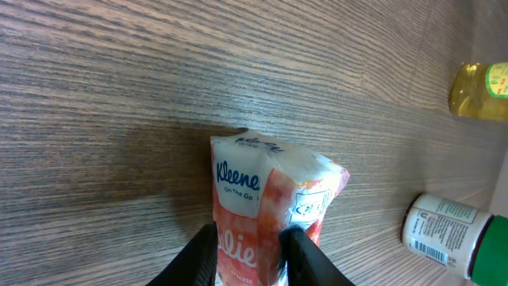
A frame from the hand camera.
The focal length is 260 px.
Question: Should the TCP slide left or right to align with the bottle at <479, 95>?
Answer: Right

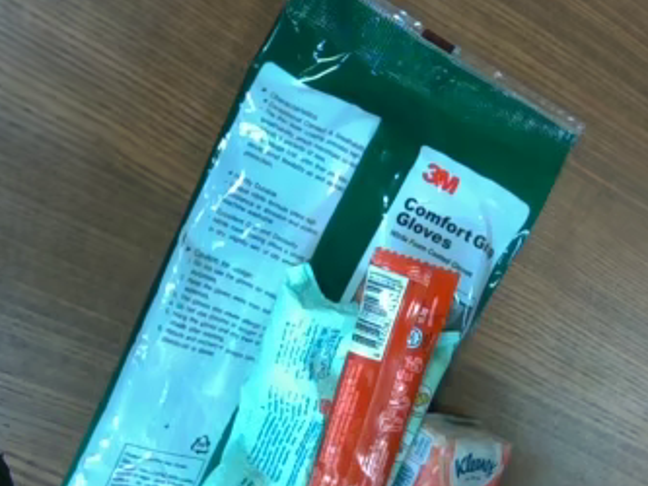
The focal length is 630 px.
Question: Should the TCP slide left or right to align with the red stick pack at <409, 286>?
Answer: Right

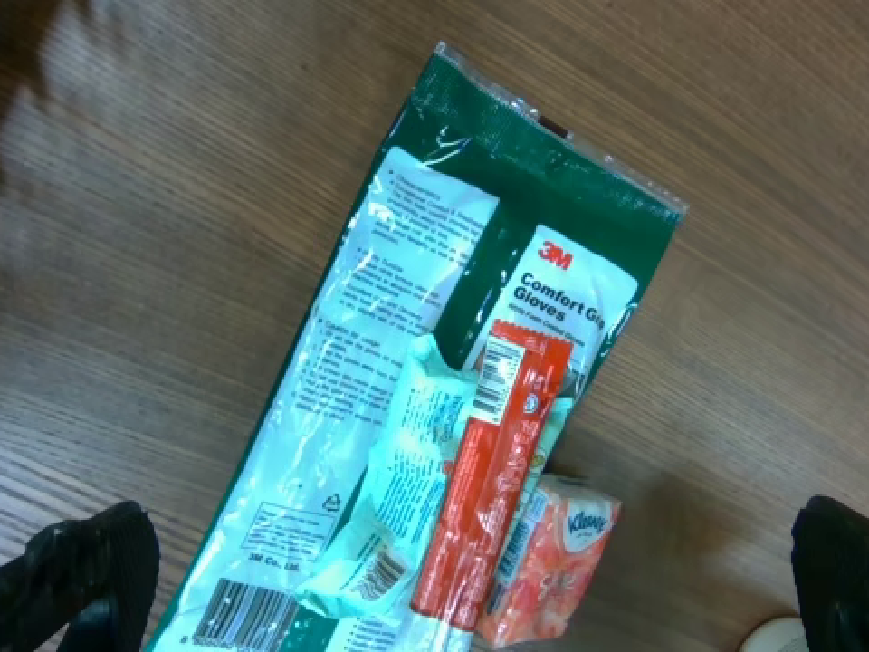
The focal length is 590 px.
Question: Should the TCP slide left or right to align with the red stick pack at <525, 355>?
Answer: Right

